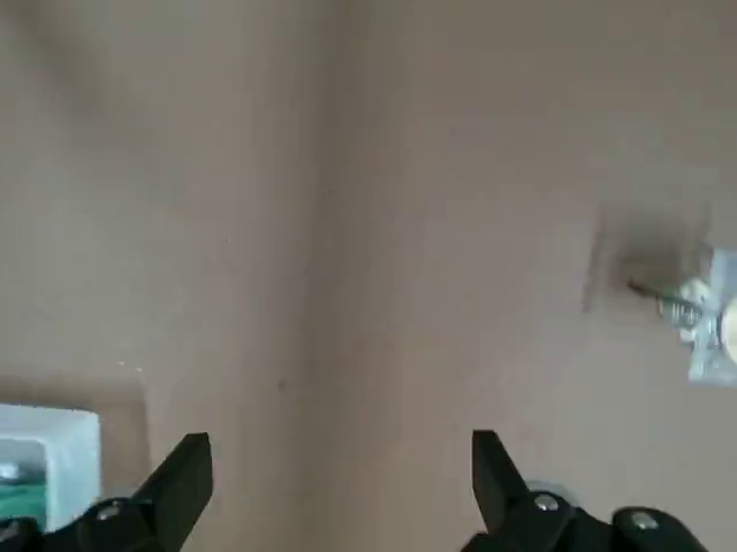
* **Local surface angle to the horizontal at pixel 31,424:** 82°
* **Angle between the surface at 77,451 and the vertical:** 6°
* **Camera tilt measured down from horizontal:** 80°
